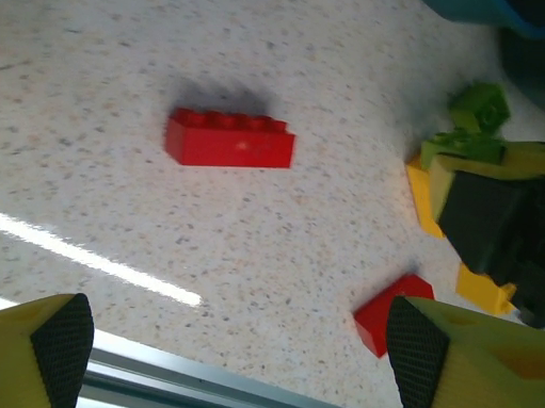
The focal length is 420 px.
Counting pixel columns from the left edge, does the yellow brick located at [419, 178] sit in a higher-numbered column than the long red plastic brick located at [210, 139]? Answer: yes
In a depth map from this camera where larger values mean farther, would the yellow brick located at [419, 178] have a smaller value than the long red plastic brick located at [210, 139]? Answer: no
